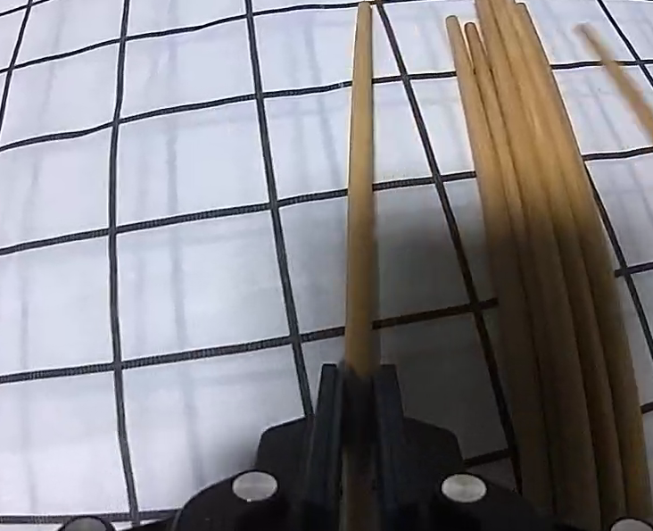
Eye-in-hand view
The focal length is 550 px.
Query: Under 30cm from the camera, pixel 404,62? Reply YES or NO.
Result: YES.
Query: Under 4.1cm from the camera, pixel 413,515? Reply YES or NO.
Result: NO.
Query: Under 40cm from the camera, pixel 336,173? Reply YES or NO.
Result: YES.
